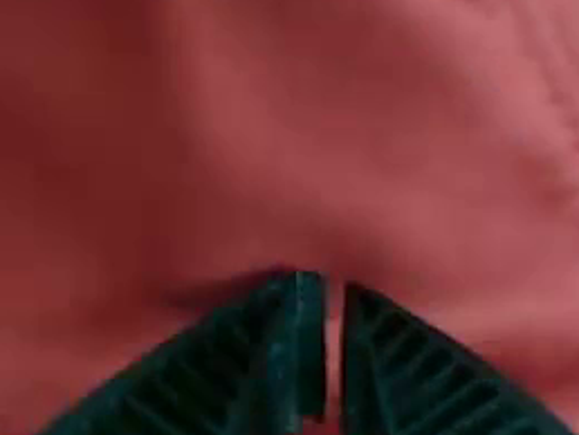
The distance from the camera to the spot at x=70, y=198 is 13.3 cm.
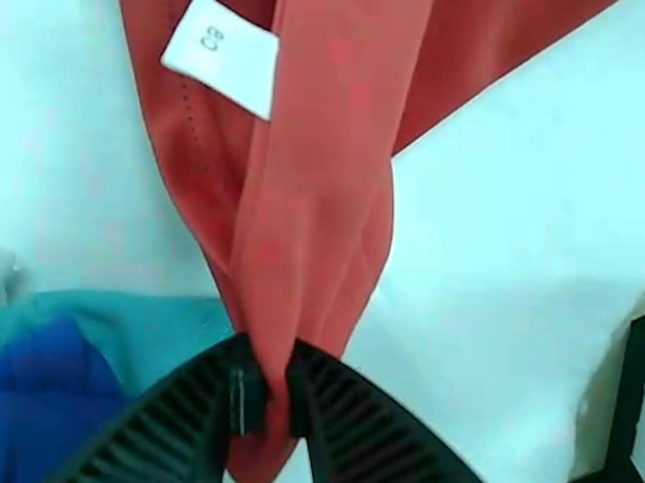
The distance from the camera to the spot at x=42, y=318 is 18.3 cm.
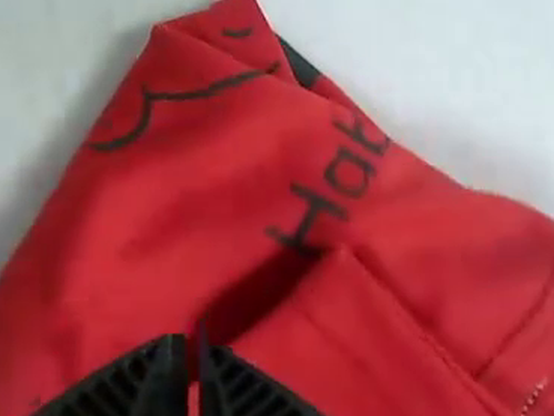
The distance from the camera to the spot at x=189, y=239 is 18.8 cm.
